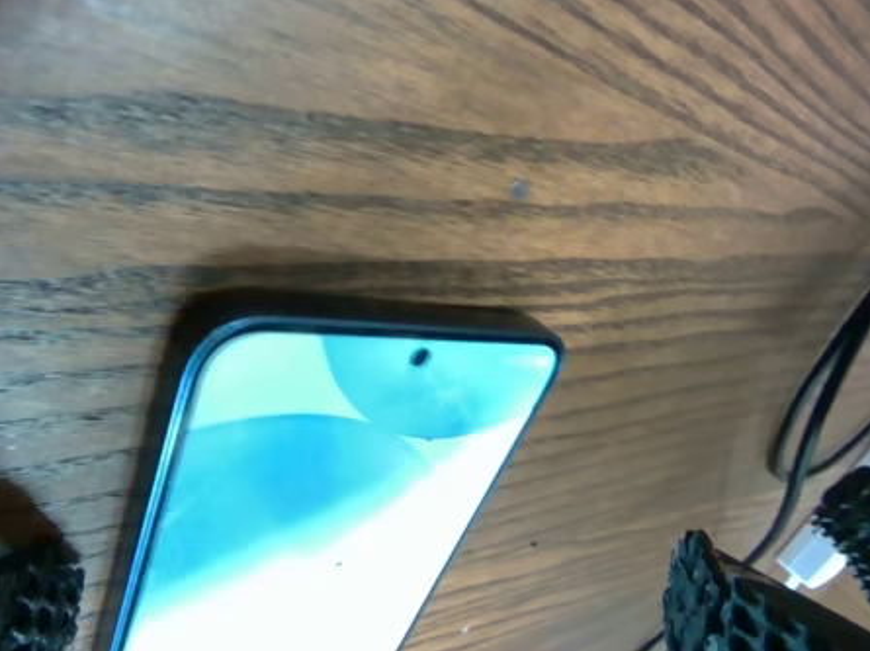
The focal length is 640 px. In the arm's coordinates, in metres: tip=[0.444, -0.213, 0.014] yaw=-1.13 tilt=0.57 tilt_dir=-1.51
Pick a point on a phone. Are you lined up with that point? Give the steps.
Phone: at (358, 399)
Going straight down, the gripper lands at: (315, 492)
Offset right in the picture ≈ 0.008 m
Offset up in the picture ≈ 0.017 m
Picture right, in the arm's axes = (cos(yaw), sin(yaw)) = (cos(-1.13), sin(-1.13)) = (0.427, -0.904)
Picture up, in the arm's axes = (-sin(yaw), cos(yaw)) = (0.904, 0.427)
Move = offset right · picture right + offset up · picture up = 0.008 · (0.427, -0.904) + 0.017 · (0.904, 0.427) = (0.019, 0.000) m
Target = tip + move = (0.444, -0.213) + (0.019, 0.000) = (0.463, -0.213) m
Length of the move = √(0.019² + 0.000²) = 0.019 m
Lined up (within 0.02 m)? 0.019 < 0.02, so yes
